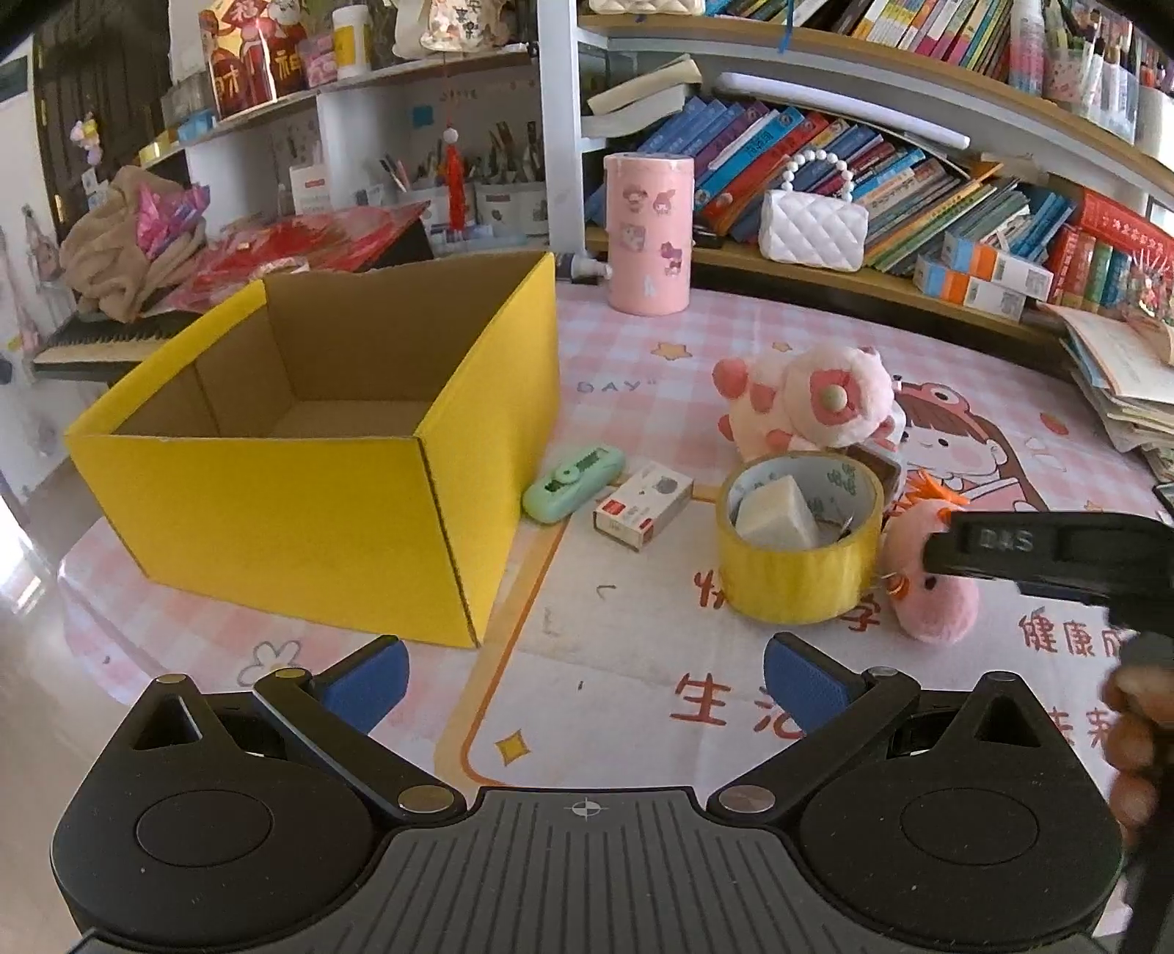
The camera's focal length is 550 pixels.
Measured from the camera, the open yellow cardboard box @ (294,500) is eight inches away.
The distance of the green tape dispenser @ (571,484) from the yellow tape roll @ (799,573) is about five inches.
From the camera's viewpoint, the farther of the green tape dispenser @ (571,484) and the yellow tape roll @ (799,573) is the green tape dispenser.
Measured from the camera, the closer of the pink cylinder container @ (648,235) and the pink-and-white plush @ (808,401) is the pink-and-white plush.
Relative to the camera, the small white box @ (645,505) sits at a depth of twelve inches.
